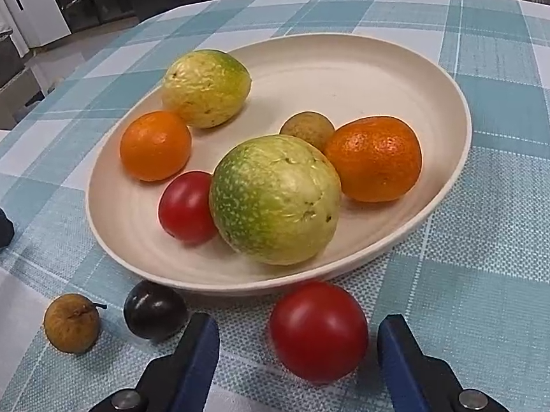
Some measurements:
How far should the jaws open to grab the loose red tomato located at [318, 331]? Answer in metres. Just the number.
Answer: 0.031
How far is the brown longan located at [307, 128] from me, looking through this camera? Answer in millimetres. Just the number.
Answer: 182
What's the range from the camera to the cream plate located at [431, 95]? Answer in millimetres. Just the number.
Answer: 204
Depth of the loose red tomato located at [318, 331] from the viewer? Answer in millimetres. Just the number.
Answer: 116
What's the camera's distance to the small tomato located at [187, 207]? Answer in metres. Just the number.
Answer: 0.170
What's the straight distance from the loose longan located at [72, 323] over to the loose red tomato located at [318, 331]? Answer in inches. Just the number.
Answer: 4.3
